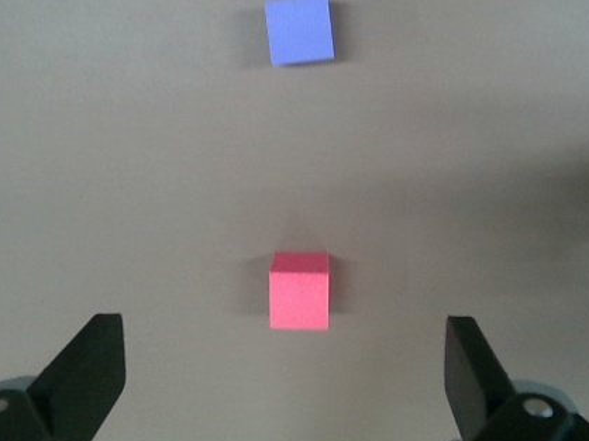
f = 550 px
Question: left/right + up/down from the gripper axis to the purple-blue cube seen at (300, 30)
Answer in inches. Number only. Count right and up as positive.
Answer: (-0.3, 5.3)

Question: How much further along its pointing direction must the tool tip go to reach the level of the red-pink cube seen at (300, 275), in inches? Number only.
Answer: 15.0

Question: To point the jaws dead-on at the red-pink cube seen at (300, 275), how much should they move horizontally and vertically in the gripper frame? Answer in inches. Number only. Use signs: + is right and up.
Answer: (-0.3, -4.2)

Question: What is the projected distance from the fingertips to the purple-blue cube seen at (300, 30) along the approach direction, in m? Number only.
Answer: 0.367

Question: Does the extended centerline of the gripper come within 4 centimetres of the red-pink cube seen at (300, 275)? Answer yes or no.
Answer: no

